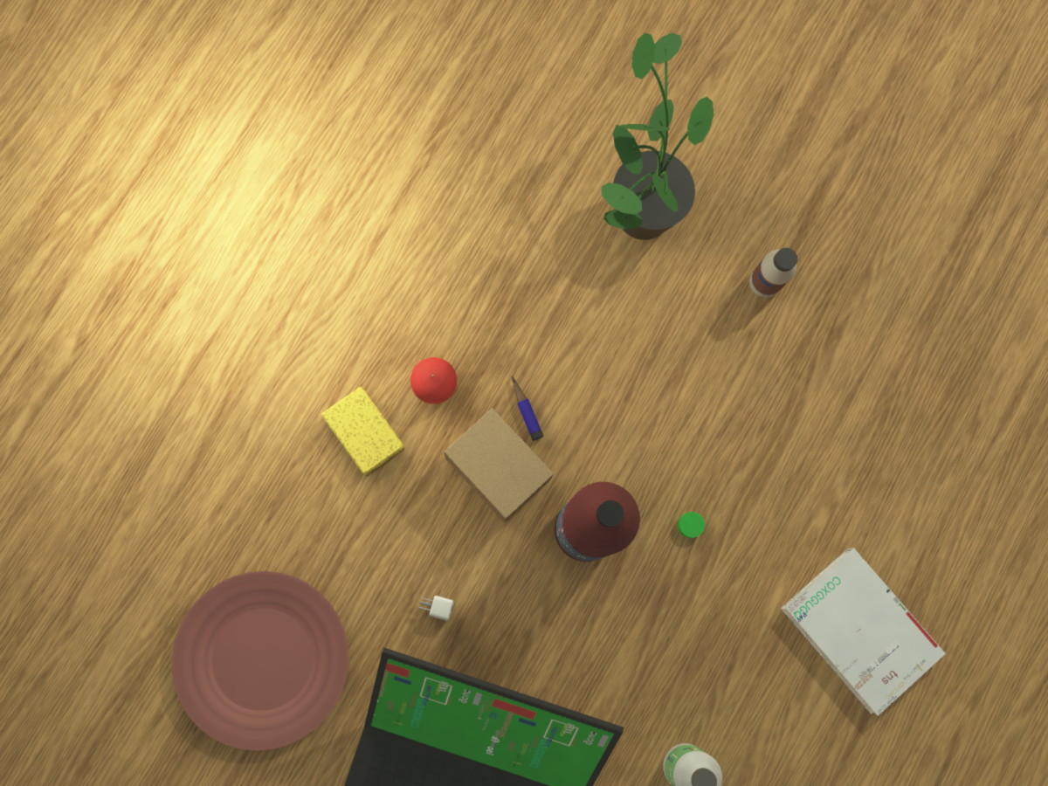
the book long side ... 0.2 m
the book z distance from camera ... 1.6 m
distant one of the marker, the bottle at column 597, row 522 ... the marker
